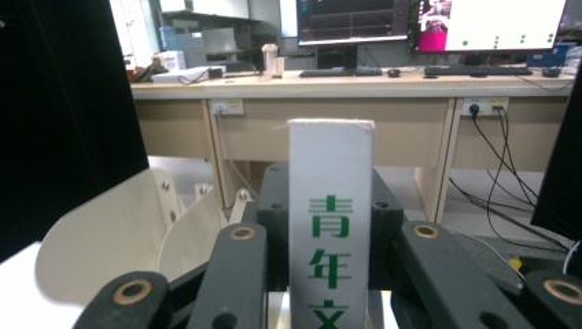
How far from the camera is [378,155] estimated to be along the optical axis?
4.873ft

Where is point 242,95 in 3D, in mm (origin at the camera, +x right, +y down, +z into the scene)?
(-243, -350, 1493)

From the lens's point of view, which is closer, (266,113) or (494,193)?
(266,113)

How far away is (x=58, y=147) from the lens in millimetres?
1298

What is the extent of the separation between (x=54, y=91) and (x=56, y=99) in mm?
33

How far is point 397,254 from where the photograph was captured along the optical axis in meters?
0.076

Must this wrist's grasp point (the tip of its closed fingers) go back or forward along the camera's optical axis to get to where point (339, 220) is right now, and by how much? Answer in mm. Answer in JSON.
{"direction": "back", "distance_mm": 39}

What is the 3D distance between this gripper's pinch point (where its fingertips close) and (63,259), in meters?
0.235

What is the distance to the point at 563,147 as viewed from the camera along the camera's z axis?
3.496 ft

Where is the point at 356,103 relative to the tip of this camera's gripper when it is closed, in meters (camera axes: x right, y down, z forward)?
(0.297, -0.296, 1.284)

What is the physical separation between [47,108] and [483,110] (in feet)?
6.086

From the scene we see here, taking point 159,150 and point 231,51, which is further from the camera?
point 231,51

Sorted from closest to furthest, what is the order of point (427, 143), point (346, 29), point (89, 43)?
1. point (89, 43)
2. point (427, 143)
3. point (346, 29)

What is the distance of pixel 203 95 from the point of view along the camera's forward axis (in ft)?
5.032

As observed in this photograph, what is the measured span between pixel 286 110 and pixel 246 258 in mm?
1447

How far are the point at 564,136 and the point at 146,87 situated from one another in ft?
6.160

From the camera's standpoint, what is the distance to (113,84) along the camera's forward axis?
3.997 feet

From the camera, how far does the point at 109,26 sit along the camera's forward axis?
1.136 m

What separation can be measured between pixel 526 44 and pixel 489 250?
1.003 metres

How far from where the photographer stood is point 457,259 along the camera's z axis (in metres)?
0.064

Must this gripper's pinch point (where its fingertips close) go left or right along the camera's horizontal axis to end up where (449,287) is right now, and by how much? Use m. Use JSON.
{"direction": "right", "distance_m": 0.021}

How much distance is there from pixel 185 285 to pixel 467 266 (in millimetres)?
61

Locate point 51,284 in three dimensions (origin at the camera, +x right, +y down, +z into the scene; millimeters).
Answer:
(-183, 91, 227)

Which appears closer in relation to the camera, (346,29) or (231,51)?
(346,29)

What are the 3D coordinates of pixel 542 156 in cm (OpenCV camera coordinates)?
(111.7, -3.7, 131.2)

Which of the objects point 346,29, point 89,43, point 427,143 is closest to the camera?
point 89,43

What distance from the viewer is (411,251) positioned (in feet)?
0.223
